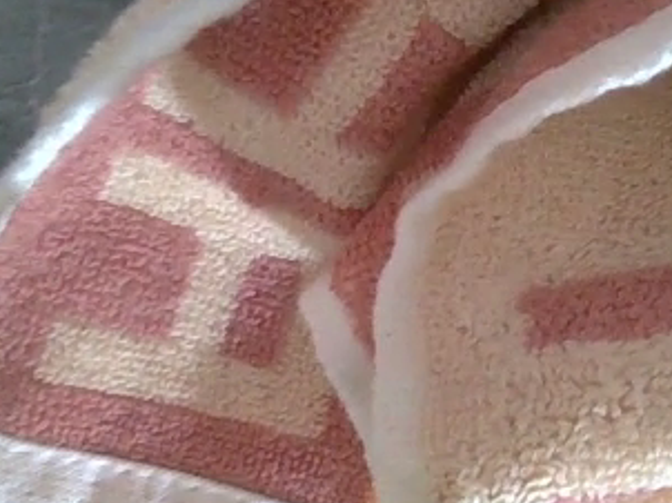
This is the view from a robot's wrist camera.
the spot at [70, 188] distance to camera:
4 inches
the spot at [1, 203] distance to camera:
4 inches
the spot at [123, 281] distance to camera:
5 inches
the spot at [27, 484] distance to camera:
5 inches
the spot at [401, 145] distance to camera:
5 inches
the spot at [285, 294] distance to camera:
5 inches
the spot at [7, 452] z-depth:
5 inches
